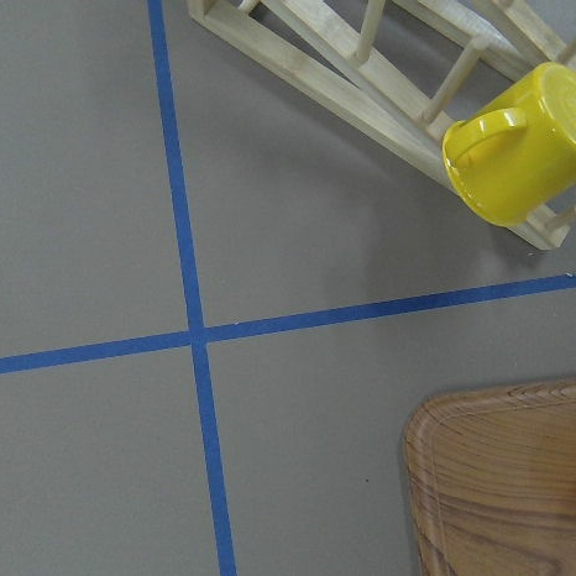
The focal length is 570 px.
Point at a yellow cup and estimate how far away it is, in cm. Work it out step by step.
Pixel: (544, 135)
Endpoints: (496, 99), (560, 191)
Size in the image = √((560 − 496)² + (191 − 99)²) = 112 px
Real size ≈ 6.4 cm
Depth = focal length × real size ÷ size in the image = 570 × 6.4 ÷ 112 = 32.6 cm
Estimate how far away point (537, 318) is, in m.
0.403
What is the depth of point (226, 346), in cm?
38.3
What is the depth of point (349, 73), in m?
0.358
